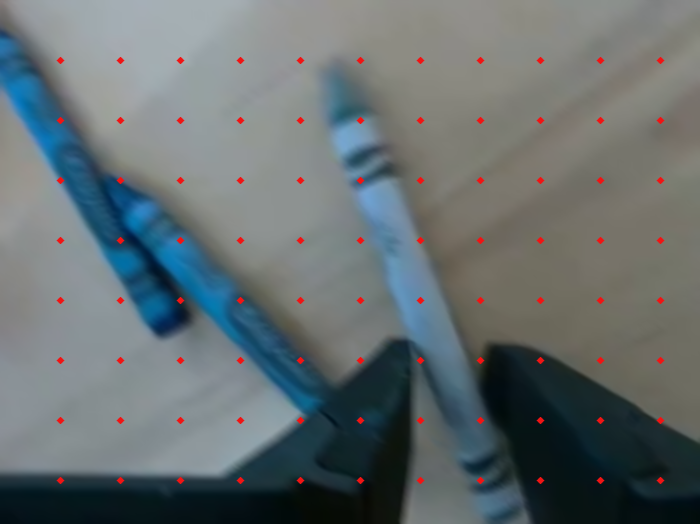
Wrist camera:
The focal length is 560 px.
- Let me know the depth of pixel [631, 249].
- Around 8.7 centimeters.
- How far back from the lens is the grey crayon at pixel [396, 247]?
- Around 10.1 centimeters.
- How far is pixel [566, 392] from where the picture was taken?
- Around 7.6 centimeters.
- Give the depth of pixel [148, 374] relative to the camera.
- Around 14.0 centimeters.
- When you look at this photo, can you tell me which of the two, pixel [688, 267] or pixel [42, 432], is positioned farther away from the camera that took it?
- Pixel [42, 432].
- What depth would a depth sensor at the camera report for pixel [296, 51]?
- Around 11.0 centimeters.
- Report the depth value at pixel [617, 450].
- Around 6.0 centimeters.
